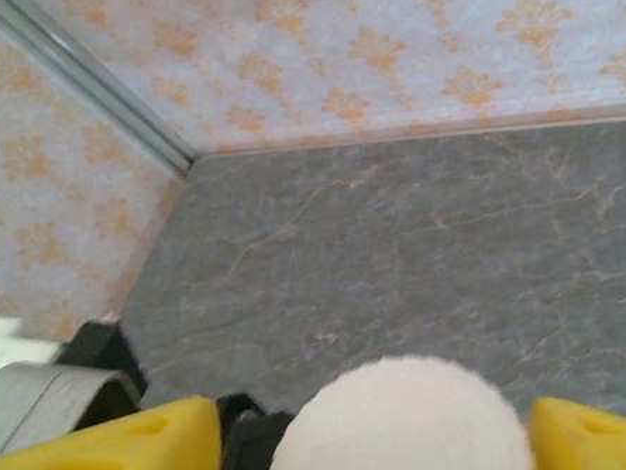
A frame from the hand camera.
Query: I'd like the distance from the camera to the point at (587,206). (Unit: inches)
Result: 16.3
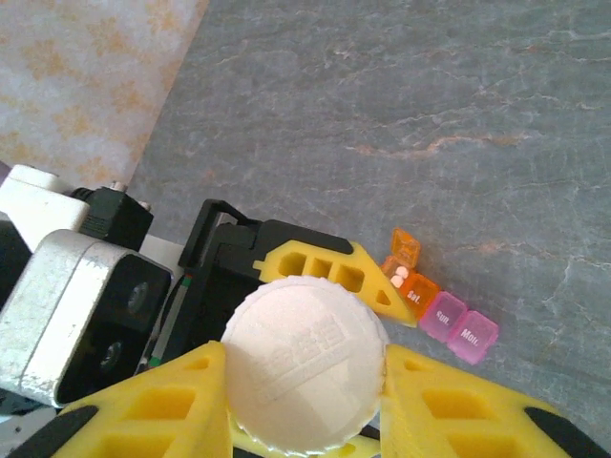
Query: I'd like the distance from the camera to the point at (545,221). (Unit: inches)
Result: 12.4
